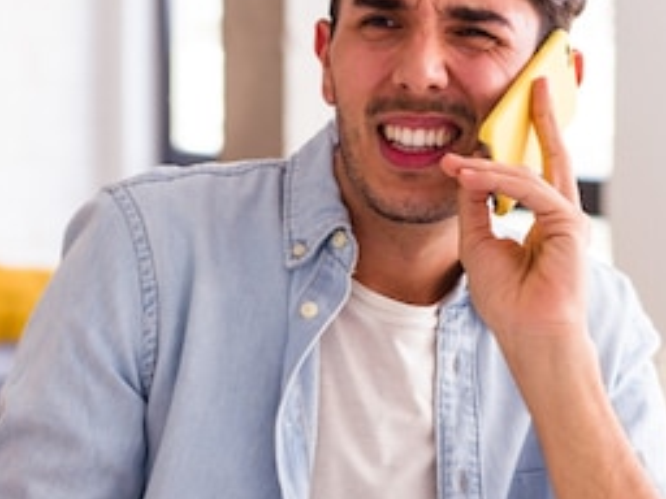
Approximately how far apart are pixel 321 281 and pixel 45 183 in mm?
5858

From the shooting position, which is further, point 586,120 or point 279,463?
point 586,120

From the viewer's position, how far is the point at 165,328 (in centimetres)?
173

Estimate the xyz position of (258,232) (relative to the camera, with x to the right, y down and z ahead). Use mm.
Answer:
(-62, -14, 1779)

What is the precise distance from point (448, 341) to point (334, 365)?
0.10 meters

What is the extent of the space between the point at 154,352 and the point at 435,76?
1.03ft

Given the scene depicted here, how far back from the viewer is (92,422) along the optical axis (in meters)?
1.69

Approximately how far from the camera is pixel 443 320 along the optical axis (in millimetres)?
1787

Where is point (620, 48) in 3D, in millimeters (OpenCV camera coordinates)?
(702, -493, 5301)

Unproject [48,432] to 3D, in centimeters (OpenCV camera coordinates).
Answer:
(-22, 14, 168)

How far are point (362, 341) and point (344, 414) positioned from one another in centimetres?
7

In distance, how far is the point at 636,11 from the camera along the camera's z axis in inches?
207

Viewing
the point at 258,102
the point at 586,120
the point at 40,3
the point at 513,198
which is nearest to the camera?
the point at 513,198

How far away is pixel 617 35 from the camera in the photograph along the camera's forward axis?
531cm

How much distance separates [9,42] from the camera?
7.37m

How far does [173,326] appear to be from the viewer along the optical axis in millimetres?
1732

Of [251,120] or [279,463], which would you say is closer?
[279,463]

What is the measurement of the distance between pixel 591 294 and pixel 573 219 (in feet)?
0.60

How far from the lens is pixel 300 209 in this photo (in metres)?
1.78

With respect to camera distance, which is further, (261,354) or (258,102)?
(258,102)

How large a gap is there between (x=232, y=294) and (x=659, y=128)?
3.59m

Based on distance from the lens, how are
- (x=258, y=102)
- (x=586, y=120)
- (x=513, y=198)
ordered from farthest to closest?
(x=586, y=120) > (x=258, y=102) > (x=513, y=198)

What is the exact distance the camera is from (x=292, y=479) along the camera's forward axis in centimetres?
171
